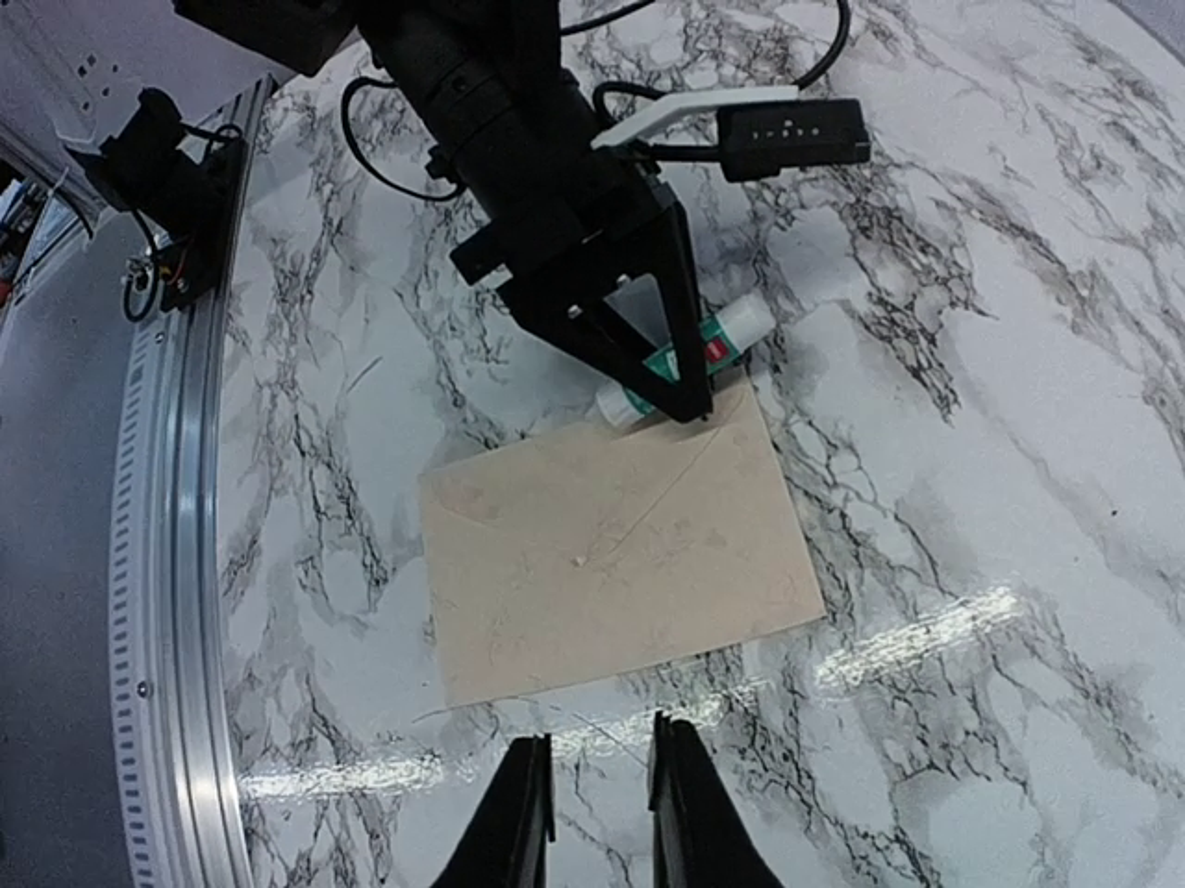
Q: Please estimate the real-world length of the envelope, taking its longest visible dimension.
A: around 160 mm
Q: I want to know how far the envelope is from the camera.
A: Maybe 262 mm.
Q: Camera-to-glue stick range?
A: Roughly 238 mm.
